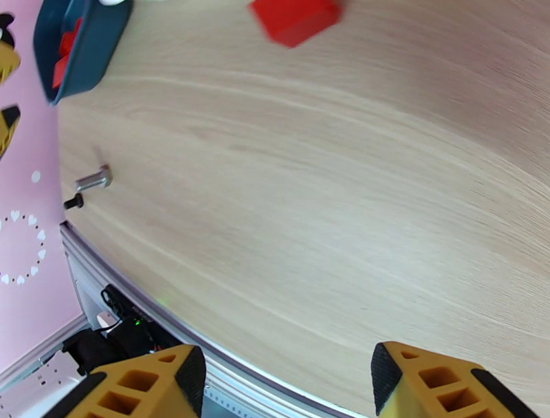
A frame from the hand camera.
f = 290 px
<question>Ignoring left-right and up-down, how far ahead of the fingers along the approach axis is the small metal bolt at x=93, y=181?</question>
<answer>216 mm</answer>
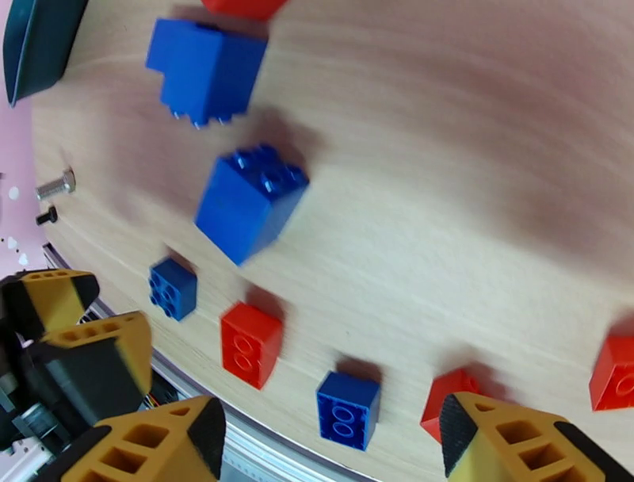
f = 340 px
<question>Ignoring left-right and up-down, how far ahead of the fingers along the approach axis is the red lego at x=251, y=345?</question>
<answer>79 mm</answer>
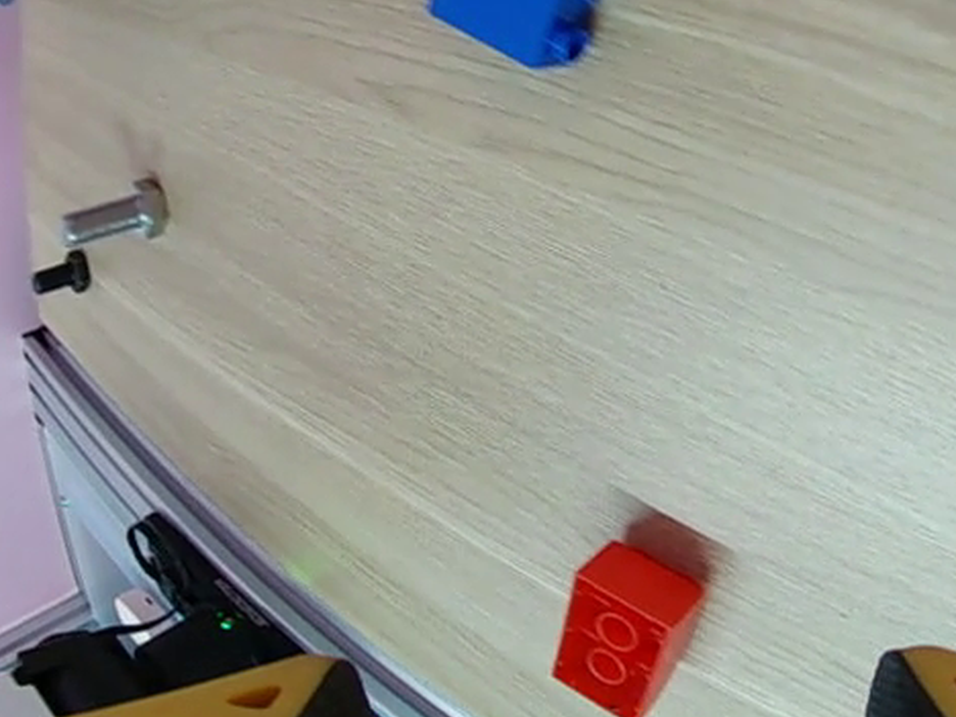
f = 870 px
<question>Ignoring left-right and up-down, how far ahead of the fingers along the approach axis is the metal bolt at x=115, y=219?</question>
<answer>245 mm</answer>
